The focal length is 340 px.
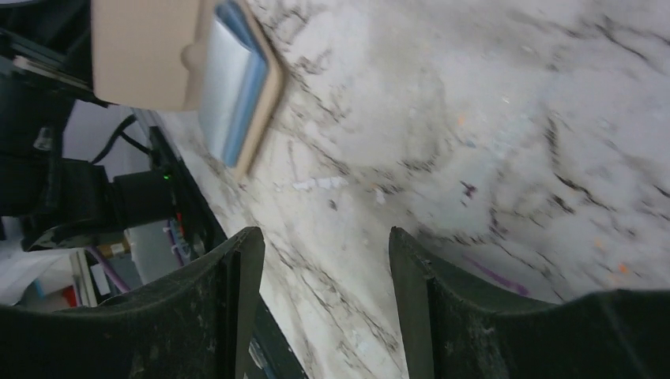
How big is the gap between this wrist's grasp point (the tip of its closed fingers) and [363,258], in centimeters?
4.2

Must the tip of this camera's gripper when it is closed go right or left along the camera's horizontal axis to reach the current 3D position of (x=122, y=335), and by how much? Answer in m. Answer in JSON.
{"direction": "left", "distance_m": 0.028}

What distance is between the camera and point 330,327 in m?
0.223

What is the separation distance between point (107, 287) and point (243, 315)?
7.611 feet

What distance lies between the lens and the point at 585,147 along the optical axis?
3.84 inches

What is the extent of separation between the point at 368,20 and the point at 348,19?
13mm

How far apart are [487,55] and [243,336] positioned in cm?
12.6

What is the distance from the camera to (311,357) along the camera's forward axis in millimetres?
251

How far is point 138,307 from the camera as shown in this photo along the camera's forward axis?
65mm

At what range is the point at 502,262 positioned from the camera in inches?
4.86

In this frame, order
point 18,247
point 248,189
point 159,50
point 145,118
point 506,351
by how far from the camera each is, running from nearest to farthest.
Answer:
1. point 506,351
2. point 159,50
3. point 248,189
4. point 18,247
5. point 145,118

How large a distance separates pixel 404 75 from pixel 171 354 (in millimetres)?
123

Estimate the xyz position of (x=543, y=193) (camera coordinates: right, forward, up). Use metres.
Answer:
(0.066, 0.109, -0.001)

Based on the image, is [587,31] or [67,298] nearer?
[587,31]

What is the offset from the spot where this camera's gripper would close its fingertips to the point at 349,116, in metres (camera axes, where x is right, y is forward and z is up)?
(0.011, 0.020, 0.056)

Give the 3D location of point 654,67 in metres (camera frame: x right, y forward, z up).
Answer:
(0.078, 0.083, 0.031)

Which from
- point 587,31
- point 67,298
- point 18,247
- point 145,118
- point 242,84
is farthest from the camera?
point 67,298

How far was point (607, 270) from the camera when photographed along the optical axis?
99 millimetres

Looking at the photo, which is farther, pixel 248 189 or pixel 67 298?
pixel 67 298

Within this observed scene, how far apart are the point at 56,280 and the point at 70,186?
227.5cm

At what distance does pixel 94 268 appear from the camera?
2029 millimetres

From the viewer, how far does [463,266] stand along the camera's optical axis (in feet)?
0.448

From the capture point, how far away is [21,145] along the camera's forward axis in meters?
0.251

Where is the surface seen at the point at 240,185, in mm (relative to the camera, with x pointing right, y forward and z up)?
(-80, 285, 5)

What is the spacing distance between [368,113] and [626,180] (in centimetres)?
9.8

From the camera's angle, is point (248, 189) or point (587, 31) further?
point (248, 189)

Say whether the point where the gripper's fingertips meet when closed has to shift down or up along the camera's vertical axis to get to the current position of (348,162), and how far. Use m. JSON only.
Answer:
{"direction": "up", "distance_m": 0.034}
